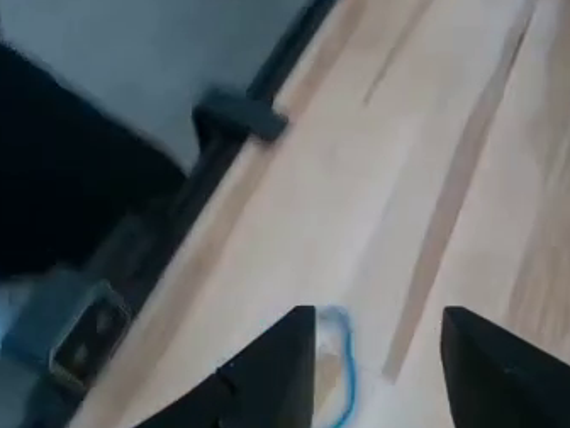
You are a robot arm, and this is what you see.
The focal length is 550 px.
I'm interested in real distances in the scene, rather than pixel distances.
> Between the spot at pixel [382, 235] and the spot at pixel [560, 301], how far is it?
approx 108 mm
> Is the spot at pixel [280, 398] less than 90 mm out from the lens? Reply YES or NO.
YES.
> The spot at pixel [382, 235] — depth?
Its depth is about 325 mm.
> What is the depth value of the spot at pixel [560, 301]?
300 mm, roughly.
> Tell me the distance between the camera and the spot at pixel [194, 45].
1599 mm, roughly.
